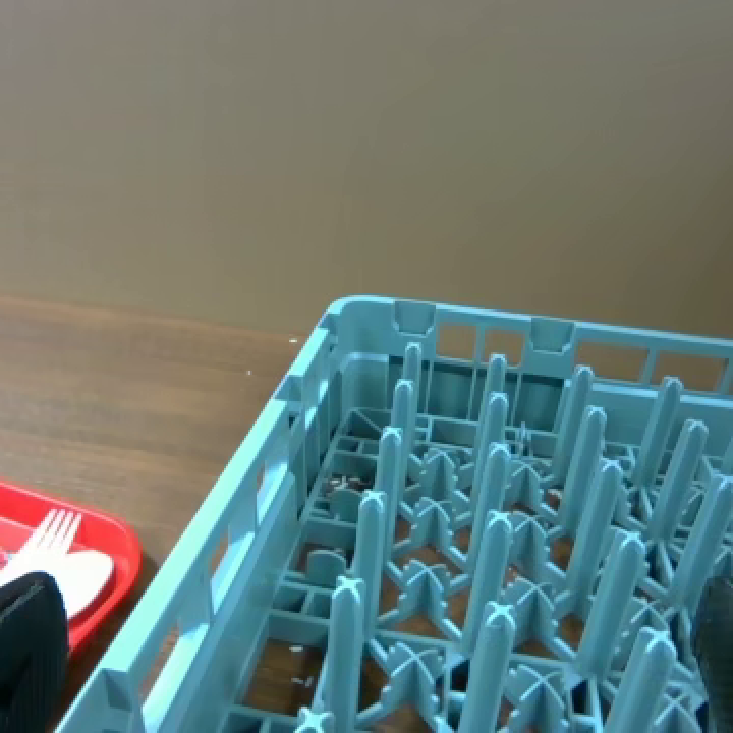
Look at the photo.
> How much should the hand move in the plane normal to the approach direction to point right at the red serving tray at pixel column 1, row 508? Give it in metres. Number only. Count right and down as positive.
-0.219, 0.160
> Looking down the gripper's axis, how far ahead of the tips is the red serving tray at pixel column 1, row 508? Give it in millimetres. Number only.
235
